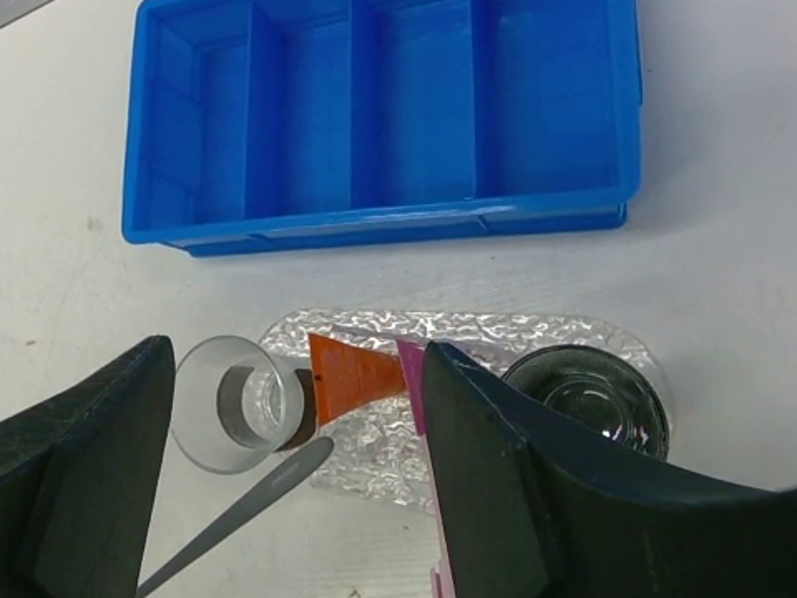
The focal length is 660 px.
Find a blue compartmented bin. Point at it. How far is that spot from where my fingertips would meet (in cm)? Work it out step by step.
Where the fingertips would meet: at (294, 354), depth ~ 14.9 cm
Blue compartmented bin: at (419, 82), depth ~ 48.9 cm
Ahead = object depth - fingertip depth = 48.9 - 14.9 = 34.0 cm
Right of the fingertips ~ 8.7 cm
Down from the fingertips ~ -16.1 cm
Distance = sqrt(ahead**2 + right**2 + down**2) = sqrt(34.0**2 + 8.7**2 + (-16.1)**2) = 38.6 cm
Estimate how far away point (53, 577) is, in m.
0.080
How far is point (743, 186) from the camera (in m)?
0.395
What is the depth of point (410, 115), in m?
0.489
